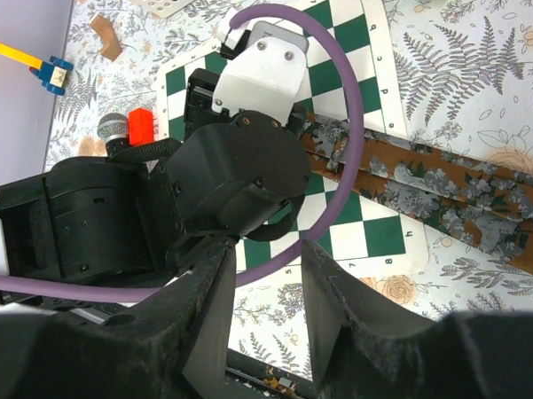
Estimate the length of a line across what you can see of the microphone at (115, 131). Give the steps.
Real span ≈ 4.0 cm
Endpoints: (102, 138), (128, 126)
Span in pixels = √((128 − 102)² + (138 − 126)²) = 29 px
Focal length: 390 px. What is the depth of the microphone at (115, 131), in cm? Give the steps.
Depth = focal length × real span ÷ span in pixels = 390 × 4.0 ÷ 29 = 53.8 cm
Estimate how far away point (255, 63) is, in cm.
25.5
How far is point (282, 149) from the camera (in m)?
0.21
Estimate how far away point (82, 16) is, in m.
0.70
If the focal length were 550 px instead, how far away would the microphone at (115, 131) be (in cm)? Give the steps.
Depth = focal length × real span ÷ span in pixels = 550 × 4.0 ÷ 29 = 75.9 cm
